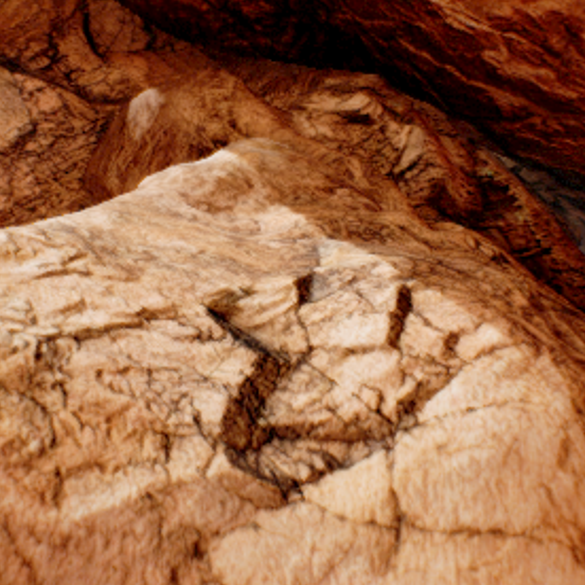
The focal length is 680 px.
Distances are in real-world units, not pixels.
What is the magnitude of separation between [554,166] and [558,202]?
2.23 metres

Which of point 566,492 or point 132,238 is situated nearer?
point 566,492

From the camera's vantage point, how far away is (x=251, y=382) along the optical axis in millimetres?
6370

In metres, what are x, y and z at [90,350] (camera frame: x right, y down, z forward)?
(-1.76, 0.48, 5.90)

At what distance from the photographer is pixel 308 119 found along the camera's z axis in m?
14.9

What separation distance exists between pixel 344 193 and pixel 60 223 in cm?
507

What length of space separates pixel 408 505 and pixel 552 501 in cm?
112

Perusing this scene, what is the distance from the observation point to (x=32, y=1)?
701 inches

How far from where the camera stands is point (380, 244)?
8619mm

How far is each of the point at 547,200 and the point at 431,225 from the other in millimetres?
7224

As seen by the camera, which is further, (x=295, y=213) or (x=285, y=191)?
(x=285, y=191)

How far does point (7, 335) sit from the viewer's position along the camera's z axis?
5.72 m

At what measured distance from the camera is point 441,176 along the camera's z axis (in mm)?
14546

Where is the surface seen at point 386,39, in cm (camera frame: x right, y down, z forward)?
(227, -617, 1590)

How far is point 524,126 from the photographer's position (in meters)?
15.8

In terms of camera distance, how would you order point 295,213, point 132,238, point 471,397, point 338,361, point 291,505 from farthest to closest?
point 295,213 > point 132,238 > point 338,361 > point 471,397 > point 291,505

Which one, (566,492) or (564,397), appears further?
(564,397)

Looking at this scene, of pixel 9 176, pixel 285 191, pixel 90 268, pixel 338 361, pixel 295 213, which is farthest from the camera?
pixel 9 176

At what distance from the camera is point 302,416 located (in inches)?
240

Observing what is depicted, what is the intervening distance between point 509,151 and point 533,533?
13.6 metres

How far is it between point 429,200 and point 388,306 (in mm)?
8003

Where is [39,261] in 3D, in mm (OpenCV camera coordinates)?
(-2668, -348, 7011)

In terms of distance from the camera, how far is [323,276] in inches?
295
